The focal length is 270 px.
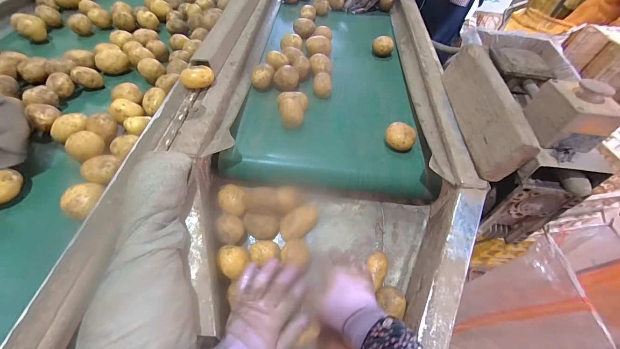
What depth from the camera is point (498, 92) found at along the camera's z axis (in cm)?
43.6

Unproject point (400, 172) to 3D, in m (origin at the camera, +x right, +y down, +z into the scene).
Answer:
(0.165, -0.003, 0.502)

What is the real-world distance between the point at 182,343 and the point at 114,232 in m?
0.154

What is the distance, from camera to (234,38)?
2.017ft

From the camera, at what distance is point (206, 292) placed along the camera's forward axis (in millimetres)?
366

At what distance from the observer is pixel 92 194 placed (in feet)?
1.232

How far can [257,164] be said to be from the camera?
0.496 m

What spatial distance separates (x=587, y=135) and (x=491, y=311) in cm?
66.7

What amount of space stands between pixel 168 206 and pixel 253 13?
1.899 ft

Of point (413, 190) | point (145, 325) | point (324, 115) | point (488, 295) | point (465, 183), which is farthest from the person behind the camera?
point (488, 295)

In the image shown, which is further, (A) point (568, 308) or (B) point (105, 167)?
(A) point (568, 308)

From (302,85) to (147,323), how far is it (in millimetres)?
524

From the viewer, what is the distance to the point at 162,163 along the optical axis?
359 millimetres

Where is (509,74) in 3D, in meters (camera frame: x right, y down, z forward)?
(0.344, -0.173, 0.475)

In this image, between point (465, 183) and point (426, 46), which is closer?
point (465, 183)

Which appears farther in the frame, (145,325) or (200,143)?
(200,143)

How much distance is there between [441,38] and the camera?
108.2 centimetres

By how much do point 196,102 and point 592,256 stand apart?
3.483 feet

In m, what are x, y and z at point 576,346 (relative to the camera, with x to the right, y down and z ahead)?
(0.610, 0.395, 0.629)

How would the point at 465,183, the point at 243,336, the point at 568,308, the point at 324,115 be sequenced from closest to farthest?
the point at 243,336 < the point at 465,183 < the point at 324,115 < the point at 568,308

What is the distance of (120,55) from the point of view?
0.598 m

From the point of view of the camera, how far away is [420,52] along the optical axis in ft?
2.149

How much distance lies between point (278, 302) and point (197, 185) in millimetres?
206
